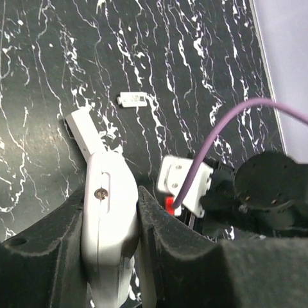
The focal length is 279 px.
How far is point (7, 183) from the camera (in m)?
0.349
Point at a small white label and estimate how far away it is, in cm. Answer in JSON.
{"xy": [133, 99], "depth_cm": 46.3}
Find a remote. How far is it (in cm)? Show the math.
Position in the image: (109, 215)
Edges: (82, 209), (137, 203)
Size in pixels = sqrt((137 - 82)^2 + (209 - 203)^2) = 55 px
True size: about 2.1 cm
Distance = focal length * true size / size in pixels = 279 * 2.1 / 55 = 10.7 cm
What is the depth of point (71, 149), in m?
0.400
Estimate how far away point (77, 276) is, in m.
0.093
